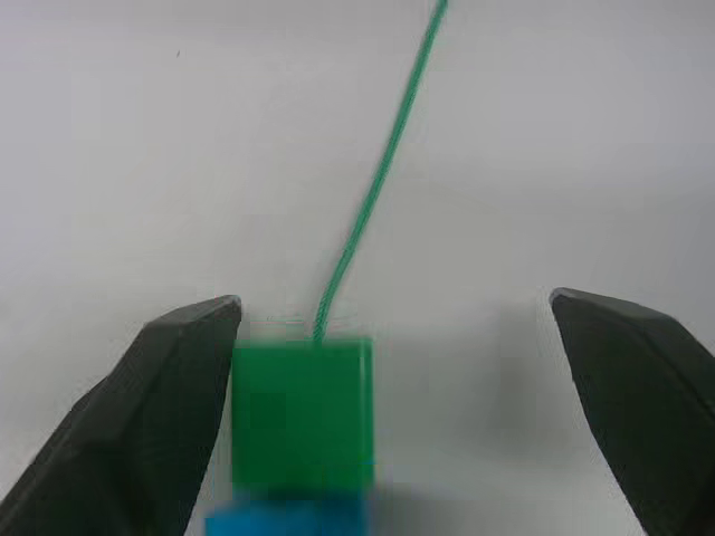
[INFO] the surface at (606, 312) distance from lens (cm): 8
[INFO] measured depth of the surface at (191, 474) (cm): 8
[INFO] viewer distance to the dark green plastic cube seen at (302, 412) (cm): 9
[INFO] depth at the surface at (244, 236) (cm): 12
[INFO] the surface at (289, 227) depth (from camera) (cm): 12
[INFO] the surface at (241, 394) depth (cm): 9
